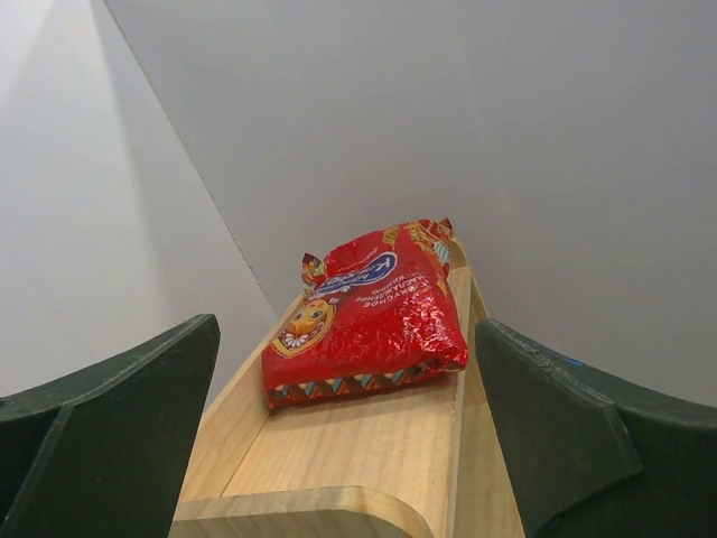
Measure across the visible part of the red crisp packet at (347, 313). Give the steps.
Real size ≈ 15.8 cm
Edges: (286, 324), (451, 296)
Size in the image = sqrt((451 - 286)^2 + (324 - 296)^2) = 167 px
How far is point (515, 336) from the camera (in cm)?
11.8
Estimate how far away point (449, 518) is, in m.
0.247
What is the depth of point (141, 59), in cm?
57.6
